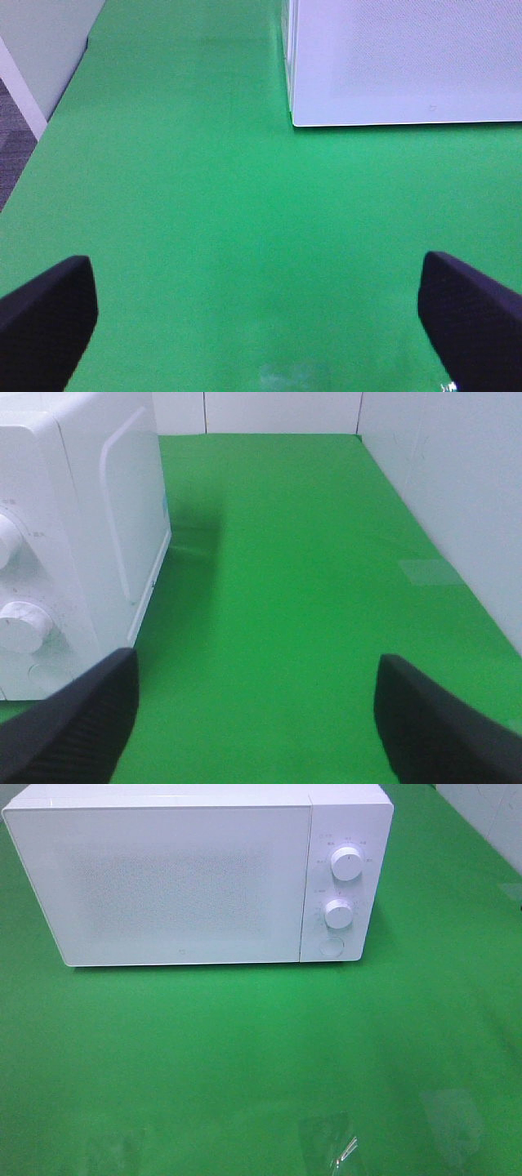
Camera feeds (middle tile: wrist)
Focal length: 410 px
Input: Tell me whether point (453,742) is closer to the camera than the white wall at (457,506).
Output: Yes.
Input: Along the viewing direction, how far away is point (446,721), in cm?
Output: 8.5 cm or so.
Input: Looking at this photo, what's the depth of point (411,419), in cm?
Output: Point (411,419) sits about 66.1 cm away.
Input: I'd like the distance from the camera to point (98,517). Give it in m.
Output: About 0.318 m.
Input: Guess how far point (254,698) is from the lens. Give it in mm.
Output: Somewhere near 373 mm.
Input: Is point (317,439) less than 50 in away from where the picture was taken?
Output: Yes.
